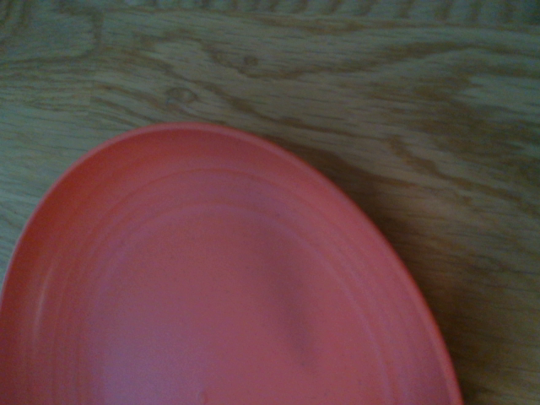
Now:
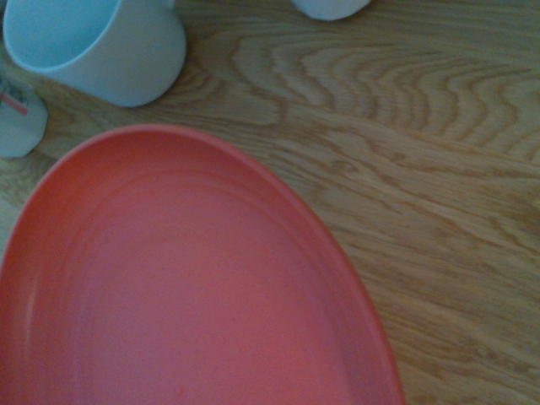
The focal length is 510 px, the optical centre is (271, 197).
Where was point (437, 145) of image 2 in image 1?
[299, 29]
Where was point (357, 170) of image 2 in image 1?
[197, 98]
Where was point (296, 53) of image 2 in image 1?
out of view
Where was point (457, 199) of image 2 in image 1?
[338, 115]
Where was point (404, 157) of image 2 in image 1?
[256, 61]
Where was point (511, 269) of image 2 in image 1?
[433, 221]
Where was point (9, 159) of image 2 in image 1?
out of view
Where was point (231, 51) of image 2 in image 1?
out of view
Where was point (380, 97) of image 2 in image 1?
out of view
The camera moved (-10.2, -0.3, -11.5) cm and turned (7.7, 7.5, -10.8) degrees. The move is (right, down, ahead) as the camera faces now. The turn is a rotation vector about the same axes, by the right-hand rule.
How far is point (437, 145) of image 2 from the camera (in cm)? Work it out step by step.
Match in image 1: (299, 29)
Lens distortion: small
With the camera's turn undone = (299, 29) rotated by (-7.7, -7.5, 10.8) degrees = (256, 104)
Disparity in x = 256 - 437 = -181 px
Pixels from centre = 256 - 271 = -15 px
Depth = (focal length * move right - pixels from centre * move ahead) / disparity = (510 * (-10.2) - (-15) * (-11.5)) / (-181) = (-5202 - 172.5) / (-181) = -5374.5 / (-181) = 29.7 cm
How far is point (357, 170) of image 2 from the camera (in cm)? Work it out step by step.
Match in image 1: (197, 98)
Lens distortion: small
With the camera's turn undone = (197, 98) rotated by (-7.7, -7.5, 10.8) degrees = (143, 147)
Disparity in x = 143 - 357 = -214 px
Pixels from centre = 143 - 271 = -128 px
Depth = (focal length * move right - pixels from centre * move ahead) / disparity = (510 * (-10.2) - (-128) * (-11.5)) / (-214) = (-5202 - 1472) / (-214) = -6674 / (-214) = 31.2 cm
